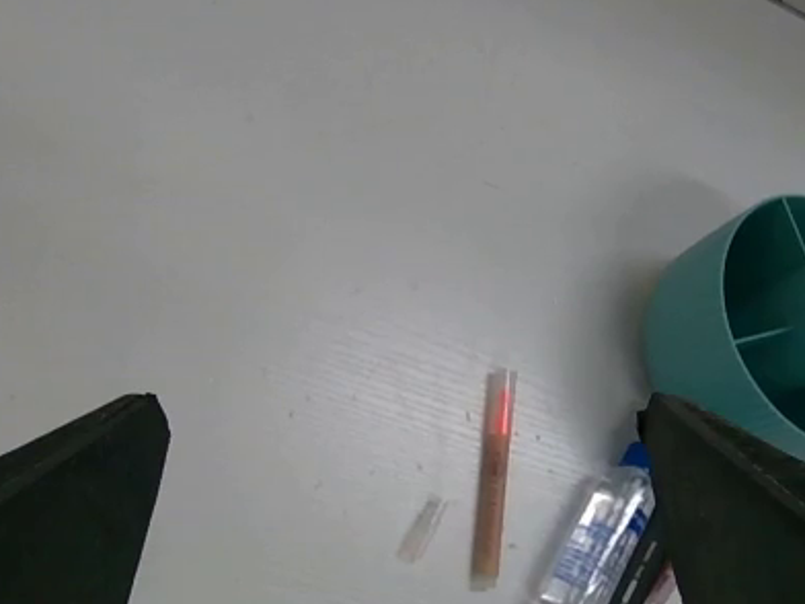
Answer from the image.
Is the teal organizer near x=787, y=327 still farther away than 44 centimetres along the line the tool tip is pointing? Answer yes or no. No.
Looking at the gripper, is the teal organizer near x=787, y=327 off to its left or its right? The teal organizer near x=787, y=327? right.
